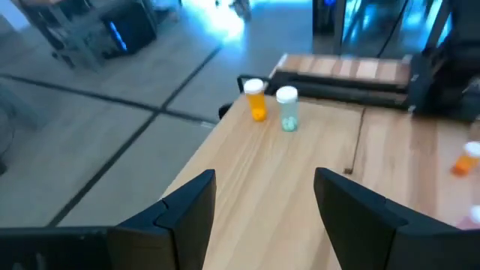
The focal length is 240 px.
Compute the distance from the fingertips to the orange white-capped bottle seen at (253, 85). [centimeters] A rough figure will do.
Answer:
24 cm
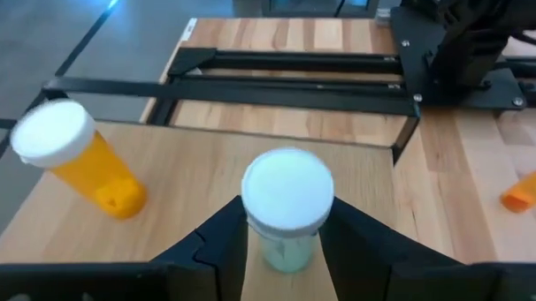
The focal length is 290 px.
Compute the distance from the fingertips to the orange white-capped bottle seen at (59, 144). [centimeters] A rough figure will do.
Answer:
8 cm
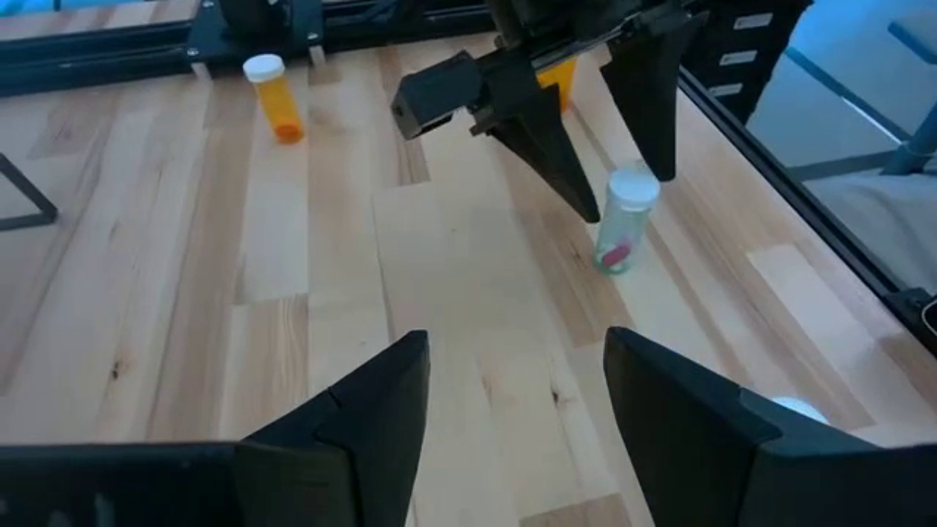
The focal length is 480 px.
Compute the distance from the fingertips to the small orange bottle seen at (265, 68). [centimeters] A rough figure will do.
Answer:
31 cm
